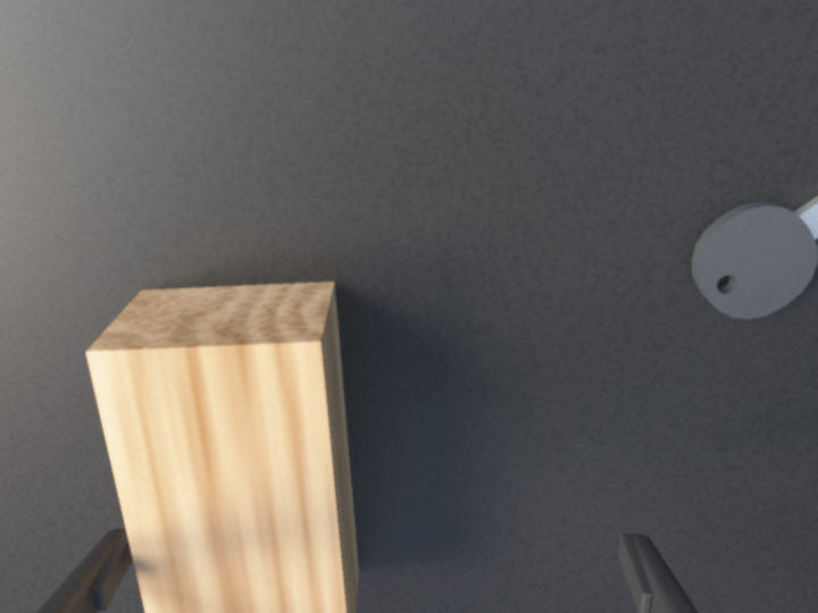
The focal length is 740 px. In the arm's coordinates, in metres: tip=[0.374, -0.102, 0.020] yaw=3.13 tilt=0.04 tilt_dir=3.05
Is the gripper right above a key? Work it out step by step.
Key: at (757, 258)
Where the gripper would land: (379, 468)
Error right in the image: about 0.074 m
Error up in the image: about 0.049 m
Image right, in the arm's axes = (cos(yaw), sin(yaw)) = (cos(3.13), sin(3.13)) = (-1.000, 0.012)
Image up, in the arm's axes = (-sin(yaw), cos(yaw)) = (-0.012, -1.000)
Move = error right * image right + error up * image up = 0.074 * (-1.000, 0.012) + 0.049 * (-0.012, -1.000) = (-0.075, -0.048) m
New position = tip + move = (0.374, -0.102) + (-0.075, -0.048) = (0.299, -0.150) m
Length of the move = sqrt((-0.075)^2 + (-0.048)^2) = 0.089 m
Lined up (within 0.02 m)? 0.089 >= 0.02, so no
